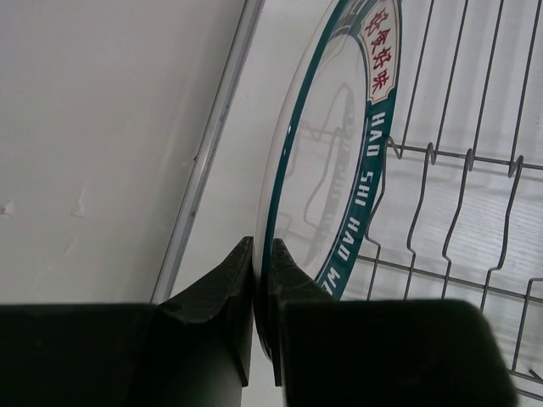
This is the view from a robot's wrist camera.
- Check which of the point at [154, 127] and the point at [273, 253] is farther from the camera.
- the point at [154, 127]
- I'd like the distance from the camera to the point at [174, 264]. I need it in mm.
- around 383 mm
- So how far away from us is the point at [102, 200] in this picture, in mm?
- around 304 mm
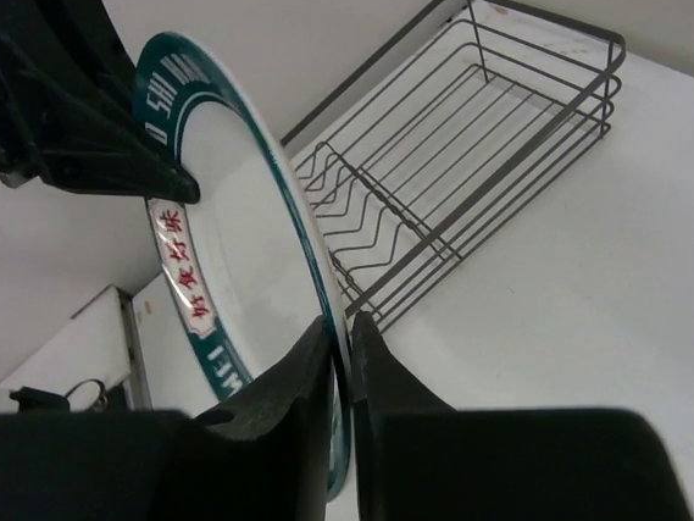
- Check which of the point at [117, 286] and the point at [393, 160] is farther from the camera.
- the point at [117, 286]
- I'd like the distance from the camera to the point at [155, 309]. I need it in mm.
- around 710 mm
- So how far away from us is the point at [290, 81] in this picture, in mm?
- around 697 mm
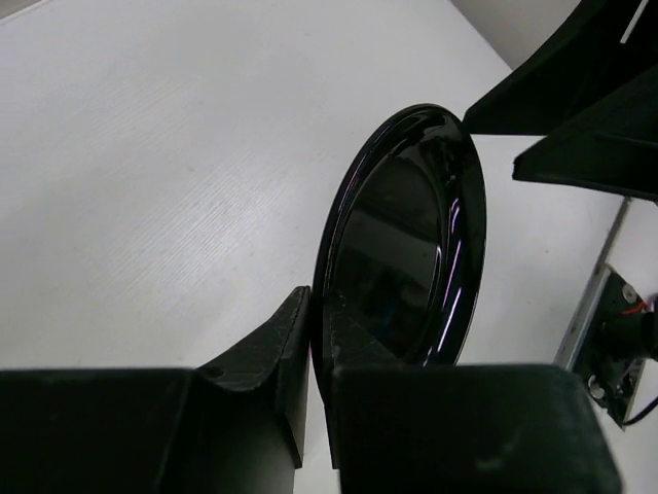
- Check which of the point at [2, 315] and the point at [179, 83] is farther from the camera.
- the point at [179, 83]
- I'd like the distance from the camera to the point at [168, 151]. I need it in mm.
- around 397 mm
- So how far away from us is the point at [108, 19] in this picture, in mm?
- around 405 mm
